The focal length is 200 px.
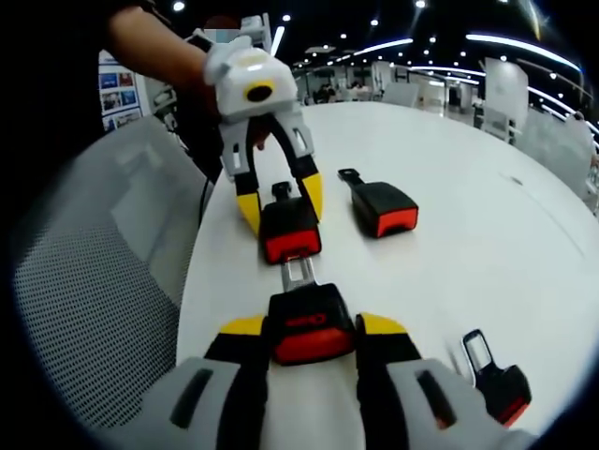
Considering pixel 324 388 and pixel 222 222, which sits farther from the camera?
pixel 222 222

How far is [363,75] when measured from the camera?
445.3 cm

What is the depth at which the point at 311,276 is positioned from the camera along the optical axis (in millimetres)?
151

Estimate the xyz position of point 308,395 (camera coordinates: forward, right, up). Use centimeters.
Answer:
(8.7, 0.1, -9.8)

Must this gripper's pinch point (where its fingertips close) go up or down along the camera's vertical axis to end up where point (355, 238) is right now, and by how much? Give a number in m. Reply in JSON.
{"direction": "up", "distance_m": 0.054}

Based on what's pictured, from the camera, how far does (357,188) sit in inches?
8.24

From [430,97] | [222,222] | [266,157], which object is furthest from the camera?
[430,97]

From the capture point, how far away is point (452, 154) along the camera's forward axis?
13.79 inches

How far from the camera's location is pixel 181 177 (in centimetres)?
26.8

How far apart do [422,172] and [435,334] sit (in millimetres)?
268

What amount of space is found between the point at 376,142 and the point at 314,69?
6492 millimetres

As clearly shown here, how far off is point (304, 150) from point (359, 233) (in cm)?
10.2

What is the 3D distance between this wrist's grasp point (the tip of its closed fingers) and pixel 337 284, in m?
0.036

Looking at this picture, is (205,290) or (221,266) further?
(221,266)

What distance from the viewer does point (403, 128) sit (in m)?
0.523

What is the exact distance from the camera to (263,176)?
1.080 feet

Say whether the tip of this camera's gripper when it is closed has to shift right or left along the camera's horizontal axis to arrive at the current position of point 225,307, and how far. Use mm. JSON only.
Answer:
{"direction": "left", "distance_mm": 70}

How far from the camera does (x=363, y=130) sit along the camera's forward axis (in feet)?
1.687

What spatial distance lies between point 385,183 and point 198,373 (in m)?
0.230

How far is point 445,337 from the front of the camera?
96 mm

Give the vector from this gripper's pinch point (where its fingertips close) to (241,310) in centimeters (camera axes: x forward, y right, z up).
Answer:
(1.3, -5.5, -0.1)

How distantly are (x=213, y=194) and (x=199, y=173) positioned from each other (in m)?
0.059

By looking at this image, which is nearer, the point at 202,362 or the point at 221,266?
the point at 202,362

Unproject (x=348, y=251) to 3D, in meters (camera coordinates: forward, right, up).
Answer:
(0.173, 0.037, -0.019)

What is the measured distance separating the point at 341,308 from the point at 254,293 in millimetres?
75

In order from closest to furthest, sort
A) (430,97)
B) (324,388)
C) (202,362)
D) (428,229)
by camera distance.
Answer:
1. (202,362)
2. (324,388)
3. (428,229)
4. (430,97)

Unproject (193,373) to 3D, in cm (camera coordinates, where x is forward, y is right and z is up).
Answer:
(4.6, -3.9, -5.0)
